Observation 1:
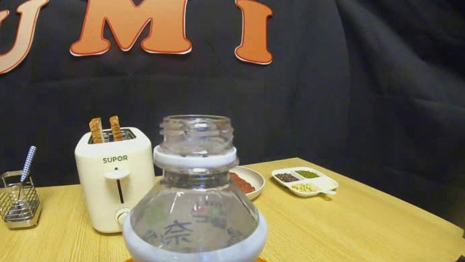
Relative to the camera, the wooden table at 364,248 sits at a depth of 26.2 centimeters.
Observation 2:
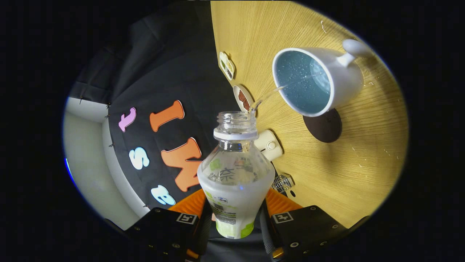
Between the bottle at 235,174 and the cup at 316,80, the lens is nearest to the bottle.
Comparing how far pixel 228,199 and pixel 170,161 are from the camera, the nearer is pixel 228,199.
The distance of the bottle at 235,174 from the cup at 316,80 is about 16.5 centimeters.
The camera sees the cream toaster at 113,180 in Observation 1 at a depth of 25.0 centimeters.
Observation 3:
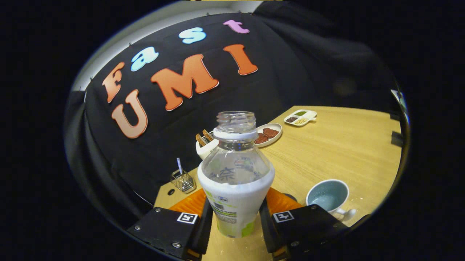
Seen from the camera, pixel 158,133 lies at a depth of 56.8 centimeters.
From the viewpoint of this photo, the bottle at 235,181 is 7.4 centimeters away.
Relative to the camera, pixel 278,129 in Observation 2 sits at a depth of 38.1 centimeters.
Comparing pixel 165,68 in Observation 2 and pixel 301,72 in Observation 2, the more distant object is pixel 165,68 in Observation 2.
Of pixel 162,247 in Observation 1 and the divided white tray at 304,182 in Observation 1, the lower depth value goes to pixel 162,247 in Observation 1.
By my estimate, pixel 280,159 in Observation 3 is 37.2 centimeters from the camera.
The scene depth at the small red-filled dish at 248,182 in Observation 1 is 50.6 centimeters.
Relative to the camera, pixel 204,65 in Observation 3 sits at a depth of 55.8 centimeters.
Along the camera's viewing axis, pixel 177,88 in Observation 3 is 54.6 centimeters out.
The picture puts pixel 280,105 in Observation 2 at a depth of 29.5 centimeters.
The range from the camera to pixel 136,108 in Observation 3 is 49.6 centimeters.
